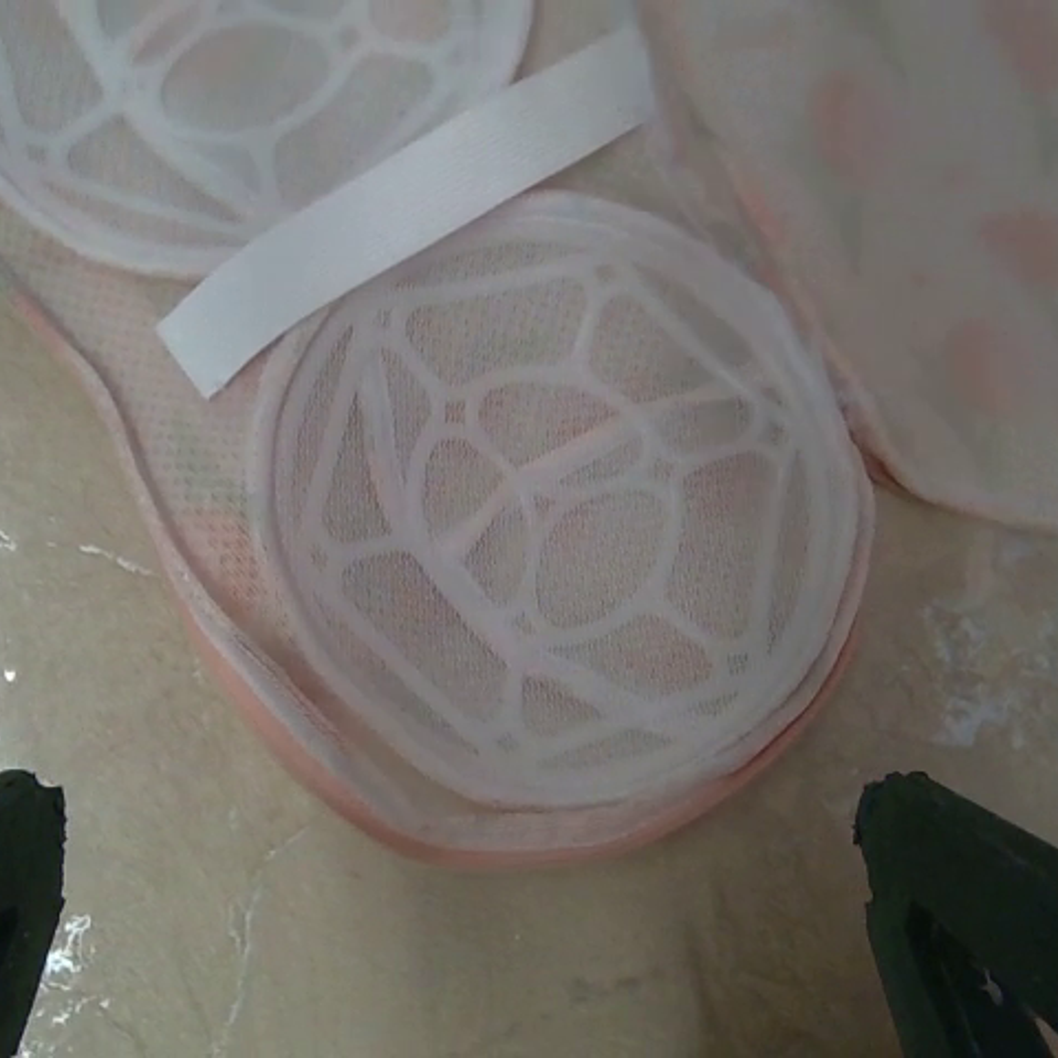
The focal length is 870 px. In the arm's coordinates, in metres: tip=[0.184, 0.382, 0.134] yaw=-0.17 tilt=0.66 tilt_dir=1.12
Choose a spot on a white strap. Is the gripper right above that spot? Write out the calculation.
White strap: pixel (408, 199)
Going straight down, the gripper lands at: (360, 742)
Gap right in the image ≈ 0.008 m
Gap up in the image ≈ 0.137 m
Image right, in the arm's axes = (cos(yaw), sin(yaw)) = (cos(-0.17), sin(-0.17)) = (0.986, -0.169)
Image up, in the arm's axes = (-sin(yaw), cos(yaw)) = (0.169, 0.986)
Move = gap right · image right + gap up · image up = 0.008 · (0.986, -0.169) + 0.137 · (0.169, 0.986) = (0.031, 0.134) m
New position = tip + move = (0.184, 0.382) + (0.031, 0.134) = (0.215, 0.516) m
Distance to move = √(0.031² + 0.134²) = 0.138 m
Lined up (within 0.02 m)? 0.138 ≥ 0.02, so no
